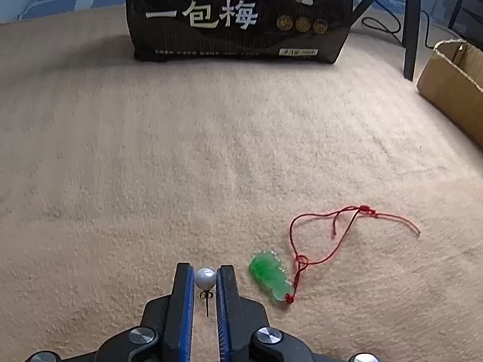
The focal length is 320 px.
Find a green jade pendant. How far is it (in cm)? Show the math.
Pixel: (268, 271)
Endpoints: (256, 254), (286, 295)
Size in pixels = √((286 - 256)² + (295 - 254)²) = 51 px
Real size ≈ 2.9 cm
Depth = focal length × real size / size in pixels = 320 × 2.9 / 51 = 18.2 cm
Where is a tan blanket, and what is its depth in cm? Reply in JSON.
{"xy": [68, 169], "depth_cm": 21.3}
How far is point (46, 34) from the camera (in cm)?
35.2
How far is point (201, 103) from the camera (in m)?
0.262
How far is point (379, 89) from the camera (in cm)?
29.6
